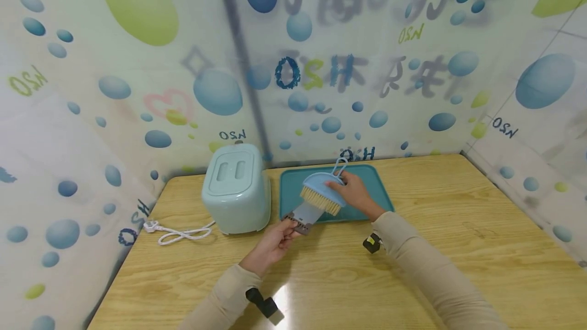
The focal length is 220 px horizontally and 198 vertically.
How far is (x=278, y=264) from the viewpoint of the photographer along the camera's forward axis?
0.492 m

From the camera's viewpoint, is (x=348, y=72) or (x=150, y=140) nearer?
(x=348, y=72)

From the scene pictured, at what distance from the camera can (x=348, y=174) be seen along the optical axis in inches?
19.30

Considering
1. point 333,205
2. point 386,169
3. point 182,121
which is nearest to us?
point 333,205

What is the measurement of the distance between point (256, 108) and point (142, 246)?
48.7 cm

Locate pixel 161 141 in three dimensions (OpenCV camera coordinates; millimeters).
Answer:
(-405, -75, 648)

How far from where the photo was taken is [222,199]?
0.465 meters

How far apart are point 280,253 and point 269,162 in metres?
0.365

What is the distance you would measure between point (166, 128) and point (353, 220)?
59.0cm

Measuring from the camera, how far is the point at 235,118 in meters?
0.605

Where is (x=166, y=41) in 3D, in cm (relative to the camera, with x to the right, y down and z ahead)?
(-27.6, -28.7, 45.8)

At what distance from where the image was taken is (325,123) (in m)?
0.652

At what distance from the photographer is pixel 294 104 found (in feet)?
2.001

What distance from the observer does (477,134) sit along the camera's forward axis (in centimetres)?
67.1

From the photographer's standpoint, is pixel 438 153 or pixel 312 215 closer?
pixel 312 215

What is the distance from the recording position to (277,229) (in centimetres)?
44.3

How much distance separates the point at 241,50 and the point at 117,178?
0.453 metres

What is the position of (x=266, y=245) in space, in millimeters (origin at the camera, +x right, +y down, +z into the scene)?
(-62, 175, 420)

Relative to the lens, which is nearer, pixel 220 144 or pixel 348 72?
pixel 348 72

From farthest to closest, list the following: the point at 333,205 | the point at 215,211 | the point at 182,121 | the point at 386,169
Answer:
the point at 386,169 → the point at 182,121 → the point at 333,205 → the point at 215,211

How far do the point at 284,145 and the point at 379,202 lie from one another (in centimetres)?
34.0

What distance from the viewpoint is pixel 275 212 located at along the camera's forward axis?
59.3cm

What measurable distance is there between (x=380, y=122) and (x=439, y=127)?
0.572 ft
